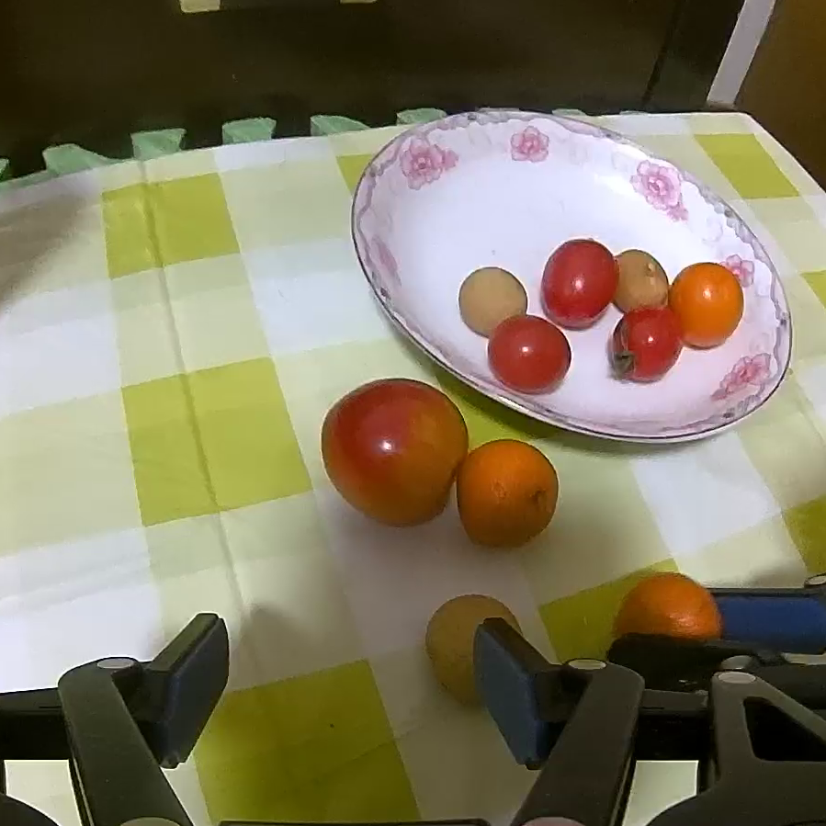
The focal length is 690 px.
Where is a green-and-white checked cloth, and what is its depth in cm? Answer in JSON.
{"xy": [99, 469], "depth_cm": 21.7}
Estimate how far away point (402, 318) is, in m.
0.22
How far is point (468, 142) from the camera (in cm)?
28.5
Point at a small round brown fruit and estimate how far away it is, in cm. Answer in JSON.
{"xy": [640, 277], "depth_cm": 24.7}
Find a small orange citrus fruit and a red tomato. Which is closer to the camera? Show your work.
Small orange citrus fruit: pixel (507, 480), depth ≈ 20.0 cm
Red tomato: pixel (579, 282), depth ≈ 24.1 cm
Depths: 20.0 < 24.1
Closer to the camera: small orange citrus fruit
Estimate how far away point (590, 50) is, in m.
0.32
